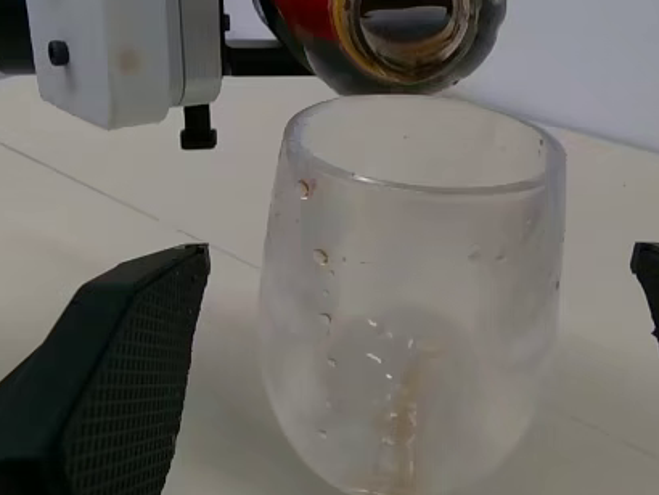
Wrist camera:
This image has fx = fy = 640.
Measured from the camera, the spot at (491, 12) is 14 cm away.
In camera coordinates, the spot at (32, 8) has a depth of 14 cm.
Of the spot at (323, 466) and the spot at (158, 402), nearest the camera position is the spot at (158, 402).
The distance of the spot at (15, 163) from the spot at (331, 53) is about 50 cm.
The camera sees the spot at (26, 384) at a depth of 6 cm.
The z-distance from the camera to the spot at (15, 163) is 57 cm.
The z-distance from the camera to the spot at (331, 53) is 15 cm.
